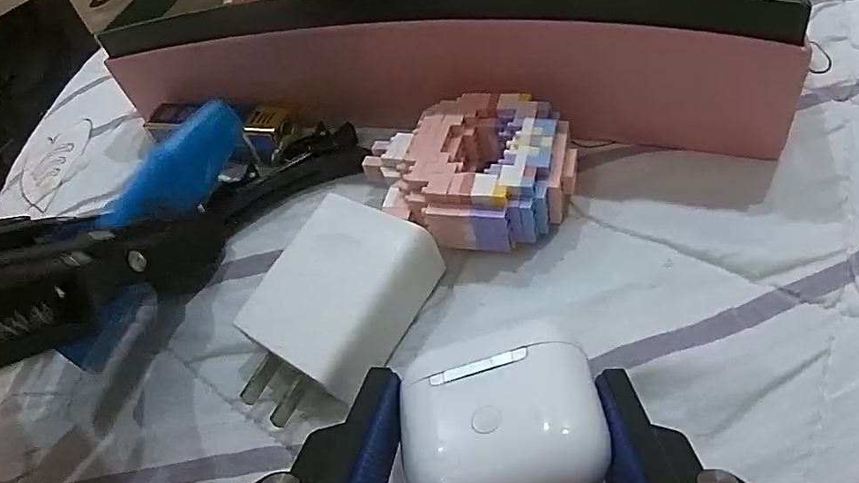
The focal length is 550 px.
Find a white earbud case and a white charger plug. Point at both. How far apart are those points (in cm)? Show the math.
White earbud case: at (504, 438), depth ≈ 9.5 cm
White charger plug: at (346, 306), depth ≈ 13.5 cm
Difference in the image plane ≈ 4.4 cm
Depth difference = 13.5 − 9.5 = 4.0 cm
Total distance = √(difference in the image plane² + depth difference²) = √(4.4² + 4.0²) = 5.9 cm
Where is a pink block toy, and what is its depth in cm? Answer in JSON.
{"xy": [478, 174], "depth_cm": 15.6}
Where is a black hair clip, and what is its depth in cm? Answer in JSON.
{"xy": [302, 165], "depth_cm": 18.1}
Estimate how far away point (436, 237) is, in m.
0.153
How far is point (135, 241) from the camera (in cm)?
13.2
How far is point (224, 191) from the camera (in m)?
0.178
